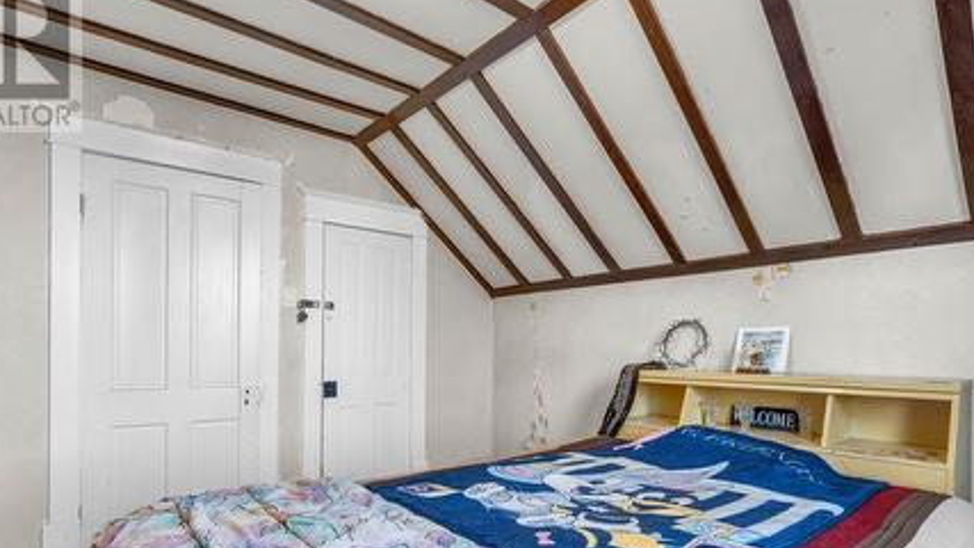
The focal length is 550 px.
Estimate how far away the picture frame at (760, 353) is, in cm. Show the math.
Opposite edges: (733, 350), (789, 350)
Real size ≈ 27.4 cm
Apparent size = 789 - 733 = 56 px
Depth = focal length * real size / apparent size = 550 * 27.4 / 56 = 269.1 cm
